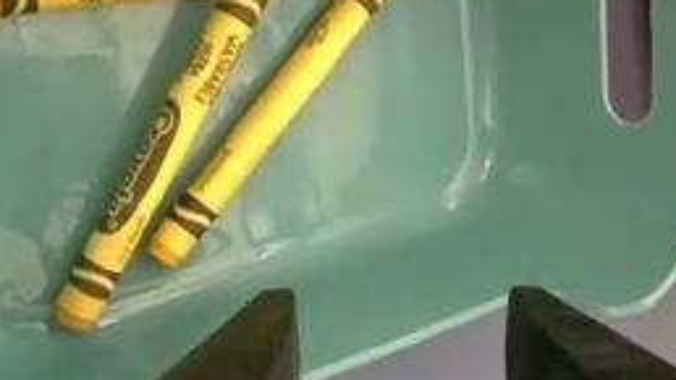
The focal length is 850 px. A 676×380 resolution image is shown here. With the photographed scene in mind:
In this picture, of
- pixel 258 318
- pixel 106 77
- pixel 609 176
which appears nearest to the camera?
pixel 258 318

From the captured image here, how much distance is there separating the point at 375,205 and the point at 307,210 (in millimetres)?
19

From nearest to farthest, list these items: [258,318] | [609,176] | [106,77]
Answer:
[258,318] → [106,77] → [609,176]

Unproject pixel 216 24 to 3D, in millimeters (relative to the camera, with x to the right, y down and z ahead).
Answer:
(-24, -33, 169)

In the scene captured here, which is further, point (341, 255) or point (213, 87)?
point (341, 255)

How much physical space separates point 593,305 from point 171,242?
8.9 cm

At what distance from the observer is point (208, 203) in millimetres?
176

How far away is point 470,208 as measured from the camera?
0.22 meters

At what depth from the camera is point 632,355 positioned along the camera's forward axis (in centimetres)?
8.3

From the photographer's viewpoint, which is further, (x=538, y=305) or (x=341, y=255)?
(x=341, y=255)

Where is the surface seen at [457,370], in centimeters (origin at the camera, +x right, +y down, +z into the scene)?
(3.2, 4.9, 23.4)

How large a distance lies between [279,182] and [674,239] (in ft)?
0.28

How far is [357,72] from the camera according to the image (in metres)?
0.20

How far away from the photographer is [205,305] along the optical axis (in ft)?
0.61

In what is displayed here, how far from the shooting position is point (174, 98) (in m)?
0.17

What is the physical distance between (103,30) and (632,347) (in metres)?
0.12

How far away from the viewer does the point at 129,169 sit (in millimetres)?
174

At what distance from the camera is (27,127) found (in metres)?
0.16

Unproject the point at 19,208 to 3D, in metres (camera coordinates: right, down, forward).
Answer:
(-0.062, 0.004, 0.165)

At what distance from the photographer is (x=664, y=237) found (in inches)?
7.14

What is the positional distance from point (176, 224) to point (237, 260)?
21 millimetres

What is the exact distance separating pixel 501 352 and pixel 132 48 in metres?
0.13
